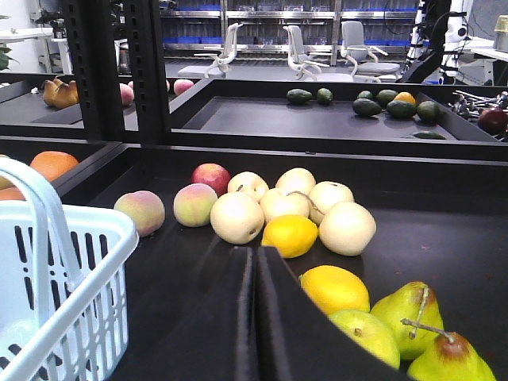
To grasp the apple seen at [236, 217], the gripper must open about 8.3 centimeters.
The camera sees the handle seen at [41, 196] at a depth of 27.1 centimeters.
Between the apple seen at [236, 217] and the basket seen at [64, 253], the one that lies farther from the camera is the apple.
